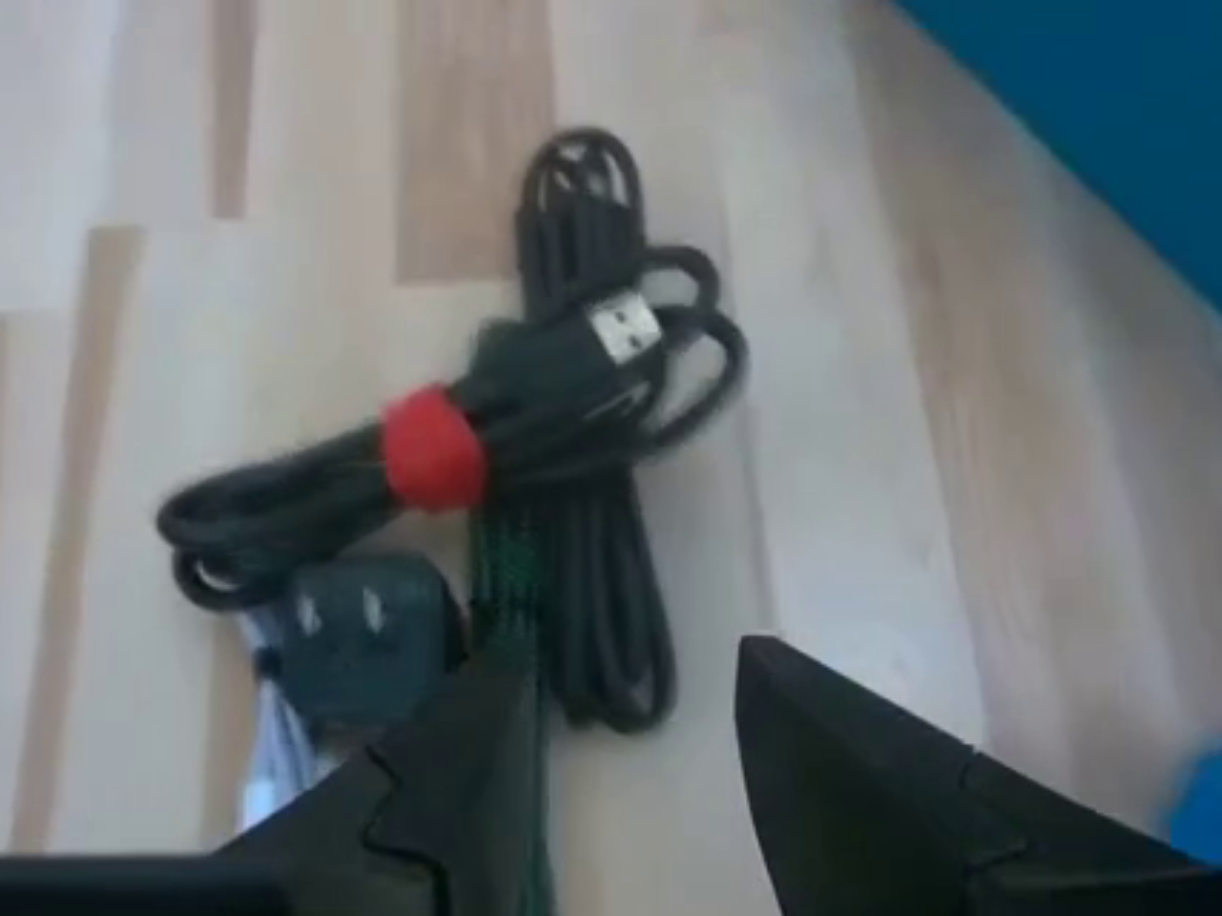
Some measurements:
**Question:** So how far away from us is the red strap at 436,459 in this picture (centimetres)? Leave out the unit.
**Answer:** 18.5

**Question:** Find the true width of the red strap at 436,459. In centimetres, please. Leave out the unit.
**Answer:** 1.9

